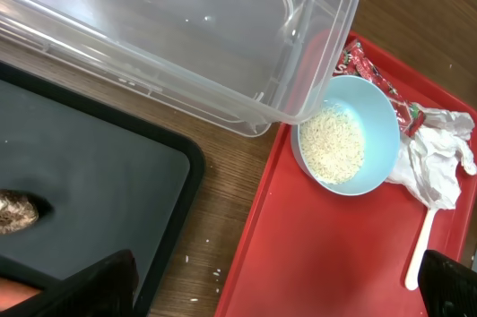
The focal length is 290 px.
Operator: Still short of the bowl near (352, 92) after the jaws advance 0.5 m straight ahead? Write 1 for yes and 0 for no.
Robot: 0
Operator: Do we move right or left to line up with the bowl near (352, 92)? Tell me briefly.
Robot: Confirmed: right.
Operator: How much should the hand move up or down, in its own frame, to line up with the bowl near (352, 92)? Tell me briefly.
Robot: Just 0.003 m up.
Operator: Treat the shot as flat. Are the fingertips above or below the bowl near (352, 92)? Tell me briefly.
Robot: The fingertips appear below the bowl near (352, 92) in the shot.
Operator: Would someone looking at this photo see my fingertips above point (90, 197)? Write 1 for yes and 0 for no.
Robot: 0.
